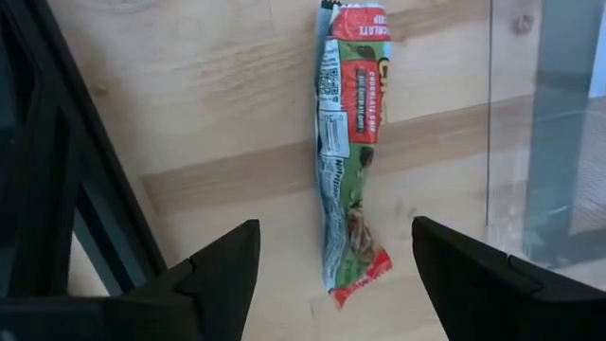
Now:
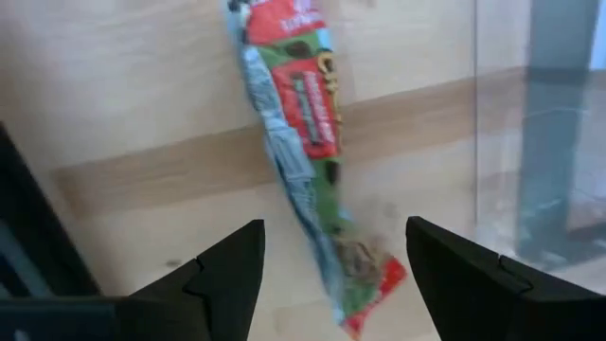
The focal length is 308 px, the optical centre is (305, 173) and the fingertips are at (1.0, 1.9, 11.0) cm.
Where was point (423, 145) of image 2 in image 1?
[443, 159]
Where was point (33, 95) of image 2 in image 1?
[134, 115]
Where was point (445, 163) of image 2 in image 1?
[462, 174]
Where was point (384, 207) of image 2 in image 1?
[408, 212]
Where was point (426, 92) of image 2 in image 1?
[448, 115]
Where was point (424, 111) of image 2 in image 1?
[446, 130]
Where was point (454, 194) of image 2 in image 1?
[468, 201]
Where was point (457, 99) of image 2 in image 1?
[474, 121]
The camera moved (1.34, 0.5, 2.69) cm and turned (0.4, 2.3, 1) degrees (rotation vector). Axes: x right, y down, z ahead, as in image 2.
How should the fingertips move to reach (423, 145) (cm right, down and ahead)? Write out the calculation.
Same point in image 1: (443, 159)
Lens distortion: small, but the parallax is too slight for a reliable depth
Depth by eye: about 13.6 cm
Right of the camera = (x - centre x) * depth / focal length = (423 - 305) * 13.6 / 308 = 5.2 cm
Down from the camera = (y - centre y) * depth / focal length = (145 - 173) * 13.6 / 308 = -1.2 cm
From the fingertips = (right, down, depth) - fingertips = (5.2, -1.2, 13.6) - (1.0, 1.9, 11.0) = (4.2, -3.1, 2.6) cm
Would the fingertips close on that exact spot? no
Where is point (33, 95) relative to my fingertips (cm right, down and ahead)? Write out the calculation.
Same point in image 1: (134, 115)
Lens distortion: small
With the camera's turn undone = (134, 115) rotated by (-0.4, -2.3, -1) degrees = (117, 119)
Shift in x = 117 - 33 = 84 px
Pixels from centre = 117 - 305 = -188 px
Depth = (focal length * move right - pixels from centre * move ahead) / shift = (308 * 1.34 - (-188) * 2.69) / 84 = (412.72 - (-505.72)) / 84 = 918.44 / 84 = 10.9 cm
Right of the camera: about -9.8 cm
Down from the camera: about -2.8 cm
From the fingertips = (right, down, depth) - fingertips = (-9.8, -2.8, 10.9) - (1.0, 1.9, 11.0) = (-10.8, -4.7, -0.1) cm
Would the fingertips close on that exact spot? no
